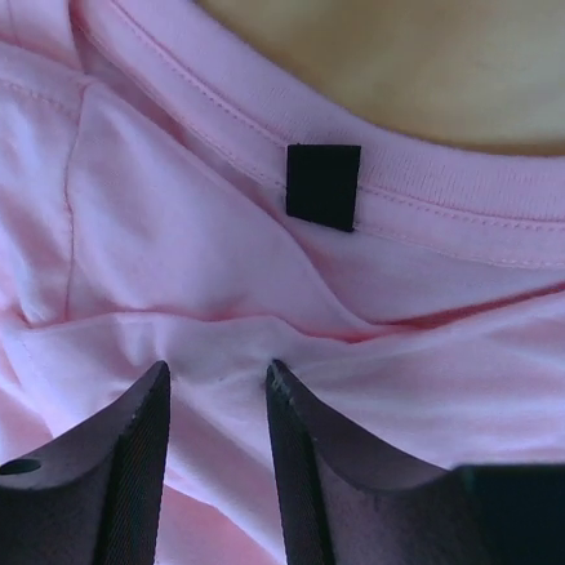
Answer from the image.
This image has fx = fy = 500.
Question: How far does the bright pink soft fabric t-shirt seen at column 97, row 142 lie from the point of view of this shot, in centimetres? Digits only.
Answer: 12.6

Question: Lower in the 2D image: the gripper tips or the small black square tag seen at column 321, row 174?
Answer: the gripper tips

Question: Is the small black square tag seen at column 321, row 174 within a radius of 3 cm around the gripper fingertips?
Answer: no

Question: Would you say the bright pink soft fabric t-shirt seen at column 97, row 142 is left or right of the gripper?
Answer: left

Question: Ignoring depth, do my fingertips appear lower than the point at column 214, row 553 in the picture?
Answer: no

